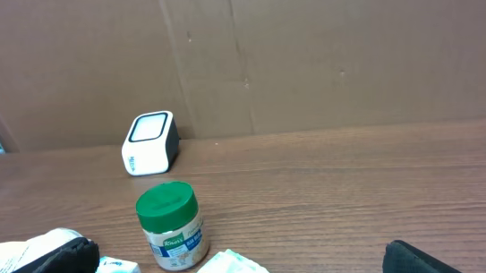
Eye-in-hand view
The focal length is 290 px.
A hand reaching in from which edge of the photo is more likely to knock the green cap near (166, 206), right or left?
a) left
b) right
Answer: a) left
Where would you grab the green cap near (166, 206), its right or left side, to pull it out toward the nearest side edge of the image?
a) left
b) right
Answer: a) left
